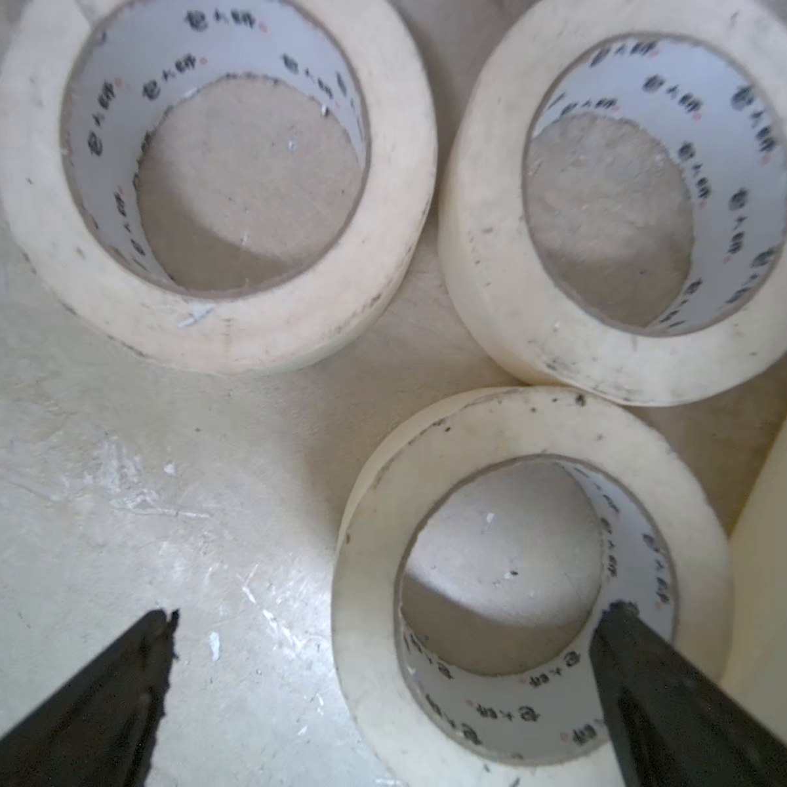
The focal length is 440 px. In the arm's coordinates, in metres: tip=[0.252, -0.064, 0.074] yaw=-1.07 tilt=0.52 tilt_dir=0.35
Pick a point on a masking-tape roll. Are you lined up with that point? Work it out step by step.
Masking-tape roll: at (452, 725)
Where the gripper would land: (385, 589)
Offset right in the image ≈ 0.018 m
Offset up in the image ≈ -0.037 m
Image right, in the arm's axes = (cos(yaw), sin(yaw)) = (cos(-1.07), sin(-1.07)) = (0.480, -0.877)
Image up, in the arm's axes = (-sin(yaw), cos(yaw)) = (0.877, 0.480)
Move = offset right × image right + offset up × image up = 0.018 × (0.480, -0.877) + (-0.037) × (0.877, 0.480) = (-0.024, -0.034) m
New position = tip + move = (0.252, -0.064) + (-0.024, -0.034) = (0.228, -0.098) m
Distance to move = √((-0.024)² + (-0.034)²) = 0.042 m
Lined up (within 0.02 m)? 0.042 ≥ 0.02, so no
